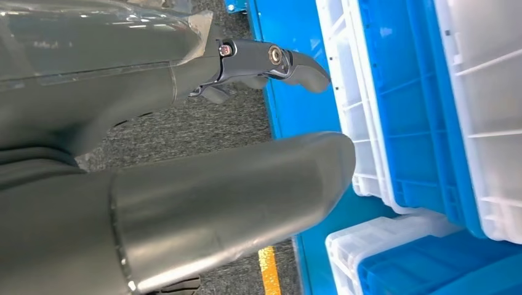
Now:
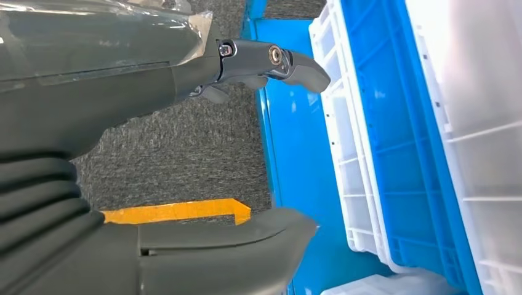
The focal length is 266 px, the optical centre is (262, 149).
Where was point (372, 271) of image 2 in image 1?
[377, 213]
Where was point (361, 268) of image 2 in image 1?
[367, 211]
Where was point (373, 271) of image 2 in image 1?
[379, 213]
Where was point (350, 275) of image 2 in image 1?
[356, 218]
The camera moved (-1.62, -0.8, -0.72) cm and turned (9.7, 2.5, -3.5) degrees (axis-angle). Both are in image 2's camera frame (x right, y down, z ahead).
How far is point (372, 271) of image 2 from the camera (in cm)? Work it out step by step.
Same point in image 1: (377, 213)
Lens distortion: small
Corrected for the turn = (377, 213) rotated by (-9.7, -2.5, 3.5) degrees = (364, 269)
Shift in x = 364 - 372 = -8 px, too small to triangulate
Depth ≈ 46.8 cm
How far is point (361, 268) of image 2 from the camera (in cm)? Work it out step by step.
Same point in image 1: (367, 211)
Lens distortion: small
Corrected for the turn = (367, 211) rotated by (-9.7, -2.5, 3.5) degrees = (354, 266)
Shift in x = 354 - 361 = -7 px, too small to triangulate
Depth ≈ 46.8 cm
